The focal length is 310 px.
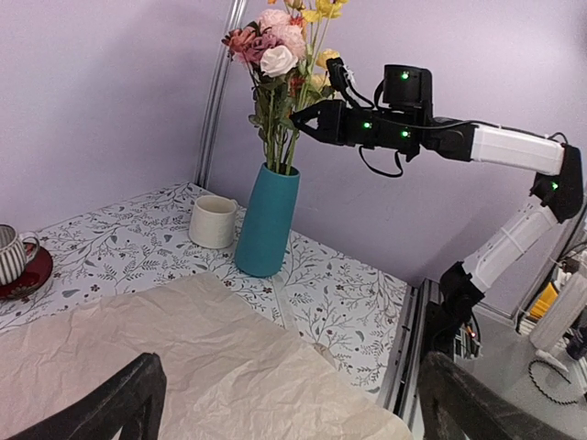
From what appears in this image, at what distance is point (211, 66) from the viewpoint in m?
0.806

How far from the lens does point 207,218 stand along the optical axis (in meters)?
0.620

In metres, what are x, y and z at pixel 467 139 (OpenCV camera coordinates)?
(0.252, -0.108, 0.389)

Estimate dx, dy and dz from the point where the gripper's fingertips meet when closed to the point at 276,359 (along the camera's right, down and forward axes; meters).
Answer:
(-0.020, 0.150, 0.314)

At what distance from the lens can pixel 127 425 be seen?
0.073 m

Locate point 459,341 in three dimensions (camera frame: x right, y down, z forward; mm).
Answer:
(349, 259, 544)

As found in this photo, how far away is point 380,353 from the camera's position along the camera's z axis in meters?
0.492

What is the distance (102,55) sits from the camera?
49.8 centimetres

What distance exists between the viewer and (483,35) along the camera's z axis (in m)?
0.534

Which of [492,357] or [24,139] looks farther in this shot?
[492,357]

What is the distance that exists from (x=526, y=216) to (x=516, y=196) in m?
0.226

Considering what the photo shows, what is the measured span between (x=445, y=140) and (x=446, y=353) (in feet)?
1.269

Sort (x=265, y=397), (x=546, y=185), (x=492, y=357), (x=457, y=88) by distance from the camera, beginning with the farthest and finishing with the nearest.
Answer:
1. (x=457, y=88)
2. (x=492, y=357)
3. (x=546, y=185)
4. (x=265, y=397)

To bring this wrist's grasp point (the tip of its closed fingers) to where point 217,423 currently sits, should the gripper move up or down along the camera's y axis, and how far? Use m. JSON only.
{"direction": "down", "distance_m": 0.194}

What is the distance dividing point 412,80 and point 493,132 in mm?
146

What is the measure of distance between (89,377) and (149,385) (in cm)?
34.2

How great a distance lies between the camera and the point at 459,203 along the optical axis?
682 mm

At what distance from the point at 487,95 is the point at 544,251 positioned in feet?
1.336

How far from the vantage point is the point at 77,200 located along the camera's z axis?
58.8 centimetres

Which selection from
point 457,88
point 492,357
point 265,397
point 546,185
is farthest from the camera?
point 457,88

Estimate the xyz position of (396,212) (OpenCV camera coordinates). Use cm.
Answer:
(26.7, -0.9, 75.7)

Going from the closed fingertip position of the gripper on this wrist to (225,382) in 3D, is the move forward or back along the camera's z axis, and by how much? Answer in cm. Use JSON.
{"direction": "forward", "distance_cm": 26.8}

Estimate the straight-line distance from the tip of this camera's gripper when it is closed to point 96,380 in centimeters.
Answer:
36.0

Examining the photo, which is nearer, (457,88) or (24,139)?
(24,139)

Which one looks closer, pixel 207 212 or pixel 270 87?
pixel 270 87

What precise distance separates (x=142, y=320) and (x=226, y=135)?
62.8cm

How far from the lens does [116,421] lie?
0.062 meters
